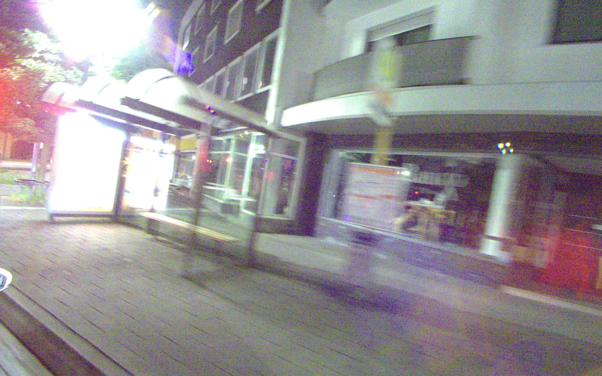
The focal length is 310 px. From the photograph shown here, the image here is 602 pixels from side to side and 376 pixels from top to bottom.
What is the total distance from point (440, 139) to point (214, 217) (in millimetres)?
7807

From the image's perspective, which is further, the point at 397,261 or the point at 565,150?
the point at 397,261

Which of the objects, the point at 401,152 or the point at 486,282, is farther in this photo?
the point at 401,152

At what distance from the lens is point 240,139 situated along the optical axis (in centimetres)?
1192

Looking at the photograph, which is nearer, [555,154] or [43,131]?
[555,154]

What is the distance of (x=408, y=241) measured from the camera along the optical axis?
7441mm

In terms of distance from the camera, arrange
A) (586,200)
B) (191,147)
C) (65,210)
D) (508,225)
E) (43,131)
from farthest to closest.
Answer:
(191,147)
(43,131)
(586,200)
(65,210)
(508,225)

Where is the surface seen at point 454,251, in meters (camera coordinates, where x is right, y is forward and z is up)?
(3.30, 6.69, -1.14)

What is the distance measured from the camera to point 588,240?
7.17 meters

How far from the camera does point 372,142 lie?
851 cm

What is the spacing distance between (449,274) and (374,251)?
337cm

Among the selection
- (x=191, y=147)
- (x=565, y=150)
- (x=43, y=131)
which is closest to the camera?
(x=565, y=150)

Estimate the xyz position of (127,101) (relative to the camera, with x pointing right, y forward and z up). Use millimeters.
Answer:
(-2653, 4686, 1383)

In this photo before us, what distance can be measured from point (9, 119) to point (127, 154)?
11.3ft

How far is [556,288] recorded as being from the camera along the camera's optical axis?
649 centimetres

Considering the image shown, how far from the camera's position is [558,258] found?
7462mm

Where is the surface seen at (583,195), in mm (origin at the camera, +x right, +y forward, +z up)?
(6623, 7279, 31)

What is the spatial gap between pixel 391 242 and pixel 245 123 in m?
4.89

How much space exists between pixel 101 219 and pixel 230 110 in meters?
5.49

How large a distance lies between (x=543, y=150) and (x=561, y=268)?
136 inches

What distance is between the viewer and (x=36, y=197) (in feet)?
31.3

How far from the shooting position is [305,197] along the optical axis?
9703 mm

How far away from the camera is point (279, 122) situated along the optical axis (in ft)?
30.4
